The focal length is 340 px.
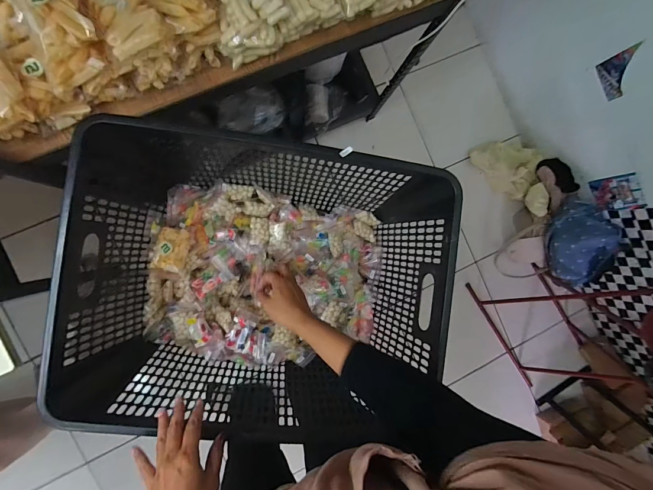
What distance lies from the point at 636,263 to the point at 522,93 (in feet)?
2.546

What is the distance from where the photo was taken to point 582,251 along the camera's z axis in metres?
1.206

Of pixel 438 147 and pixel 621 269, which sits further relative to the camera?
pixel 438 147

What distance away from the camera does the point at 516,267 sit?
1.396m

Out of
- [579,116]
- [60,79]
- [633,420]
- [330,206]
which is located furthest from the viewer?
[633,420]

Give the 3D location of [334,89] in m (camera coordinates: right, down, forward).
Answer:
(0.026, -0.503, 1.090)

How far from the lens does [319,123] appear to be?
3.628 feet

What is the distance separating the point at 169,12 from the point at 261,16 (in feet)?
0.419

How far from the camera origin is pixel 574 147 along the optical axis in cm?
123.1

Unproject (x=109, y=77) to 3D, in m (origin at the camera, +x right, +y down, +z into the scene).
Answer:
(-0.322, -0.249, 0.498)

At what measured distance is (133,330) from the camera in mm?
629

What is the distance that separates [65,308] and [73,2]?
400 mm

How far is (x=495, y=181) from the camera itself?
135.3cm

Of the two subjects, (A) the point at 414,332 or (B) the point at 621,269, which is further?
(B) the point at 621,269

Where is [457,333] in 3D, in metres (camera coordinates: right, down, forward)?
(0.602, 0.406, 1.545)

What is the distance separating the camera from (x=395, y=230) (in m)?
0.696

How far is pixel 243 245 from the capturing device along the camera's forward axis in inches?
27.87

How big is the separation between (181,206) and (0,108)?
287mm

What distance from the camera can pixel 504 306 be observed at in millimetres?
1410

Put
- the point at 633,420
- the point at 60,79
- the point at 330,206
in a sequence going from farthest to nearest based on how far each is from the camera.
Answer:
the point at 633,420 → the point at 330,206 → the point at 60,79

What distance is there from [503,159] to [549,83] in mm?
319

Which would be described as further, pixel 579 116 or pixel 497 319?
pixel 497 319

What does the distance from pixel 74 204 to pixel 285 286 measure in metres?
0.317
